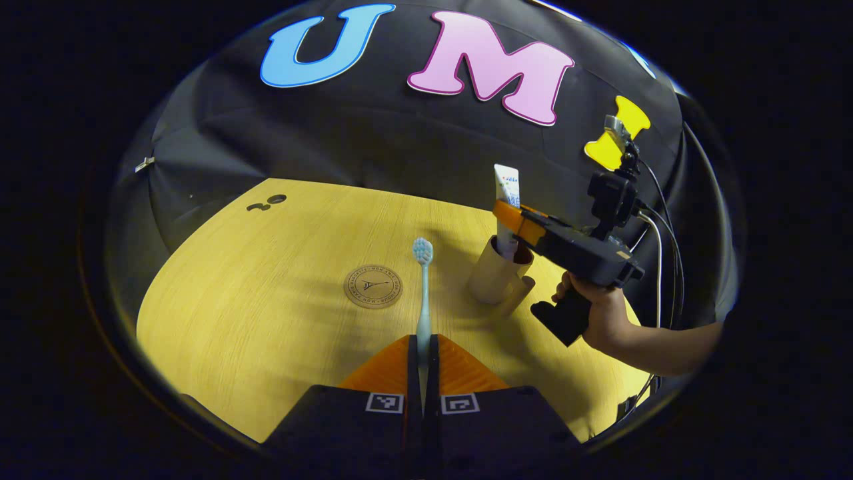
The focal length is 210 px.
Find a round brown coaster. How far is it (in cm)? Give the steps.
Location: (373, 287)
Edges: (343, 287), (402, 287)
Apparent size = 402 - 343 = 59 px
Real size ≈ 8.8 cm
Depth = focal length · real size / apparent size = 210 · 8.8 / 59 = 31.3 cm
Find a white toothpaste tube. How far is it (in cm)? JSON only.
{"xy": [508, 196], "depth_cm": 24.9}
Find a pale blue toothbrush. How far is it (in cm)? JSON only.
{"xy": [424, 319], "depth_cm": 14.1}
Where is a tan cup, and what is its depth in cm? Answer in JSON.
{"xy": [492, 275], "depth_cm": 28.5}
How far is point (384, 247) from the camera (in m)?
0.382
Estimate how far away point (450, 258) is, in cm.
39.7
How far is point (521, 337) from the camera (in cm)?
27.6
